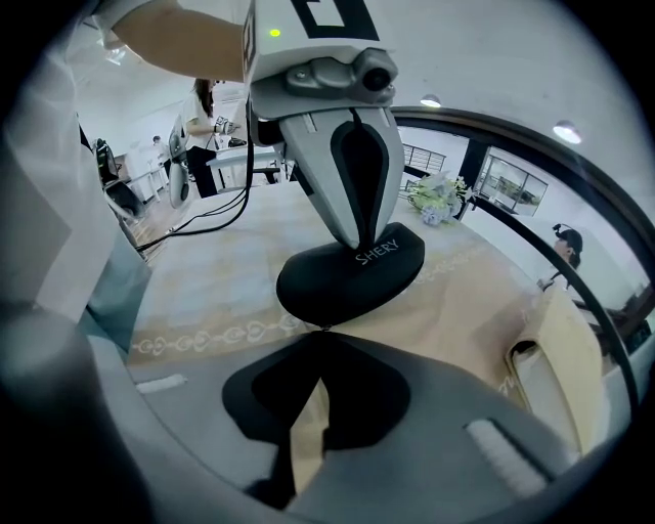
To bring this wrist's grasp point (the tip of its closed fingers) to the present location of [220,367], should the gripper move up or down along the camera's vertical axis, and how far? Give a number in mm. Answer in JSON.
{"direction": "down", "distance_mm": 31}

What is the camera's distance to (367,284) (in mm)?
104

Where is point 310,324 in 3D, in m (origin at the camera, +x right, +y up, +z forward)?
(-0.012, -0.056, 0.123)

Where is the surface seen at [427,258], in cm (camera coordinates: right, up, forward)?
(14.3, -0.1, 19.3)

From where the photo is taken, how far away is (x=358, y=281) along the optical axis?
0.337ft

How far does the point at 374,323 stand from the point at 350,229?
0.275ft

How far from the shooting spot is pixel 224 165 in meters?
1.045

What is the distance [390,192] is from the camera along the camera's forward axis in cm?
10.7

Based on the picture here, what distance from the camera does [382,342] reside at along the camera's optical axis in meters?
0.112

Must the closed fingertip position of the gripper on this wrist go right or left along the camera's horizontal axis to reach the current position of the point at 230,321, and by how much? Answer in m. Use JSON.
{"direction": "left", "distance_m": 0.077}

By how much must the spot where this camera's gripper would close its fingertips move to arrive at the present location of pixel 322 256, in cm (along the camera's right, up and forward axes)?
(0.5, 5.4, 0.7)

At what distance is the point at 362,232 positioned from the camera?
10.7 centimetres

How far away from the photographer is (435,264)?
7.26 inches

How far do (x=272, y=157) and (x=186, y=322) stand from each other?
1373 mm

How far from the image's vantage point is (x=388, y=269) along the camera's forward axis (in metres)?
0.109

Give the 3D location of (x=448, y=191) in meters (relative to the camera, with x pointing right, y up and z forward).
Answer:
(0.235, 0.125, 0.234)

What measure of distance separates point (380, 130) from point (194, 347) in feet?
0.741

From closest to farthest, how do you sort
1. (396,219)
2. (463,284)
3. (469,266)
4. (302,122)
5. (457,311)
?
(302,122), (457,311), (463,284), (469,266), (396,219)

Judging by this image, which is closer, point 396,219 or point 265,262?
point 265,262

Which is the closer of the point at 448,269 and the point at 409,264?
the point at 409,264

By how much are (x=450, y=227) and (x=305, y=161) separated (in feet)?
1.085

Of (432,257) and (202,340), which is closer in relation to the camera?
(202,340)

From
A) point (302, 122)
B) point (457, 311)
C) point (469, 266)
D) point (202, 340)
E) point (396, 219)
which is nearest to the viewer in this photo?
point (302, 122)

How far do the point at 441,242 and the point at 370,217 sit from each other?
204mm

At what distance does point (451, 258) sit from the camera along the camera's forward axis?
19.6cm

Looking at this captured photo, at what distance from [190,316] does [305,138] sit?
0.177 meters

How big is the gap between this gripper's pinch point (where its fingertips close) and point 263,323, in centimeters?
4.8
